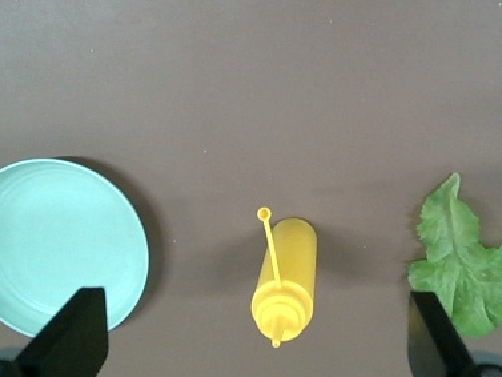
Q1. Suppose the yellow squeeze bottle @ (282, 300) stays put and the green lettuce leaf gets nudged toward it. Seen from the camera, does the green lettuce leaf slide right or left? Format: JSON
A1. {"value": "left"}

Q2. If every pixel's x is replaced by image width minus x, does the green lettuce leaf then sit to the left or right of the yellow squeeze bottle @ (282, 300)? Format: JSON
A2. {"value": "left"}

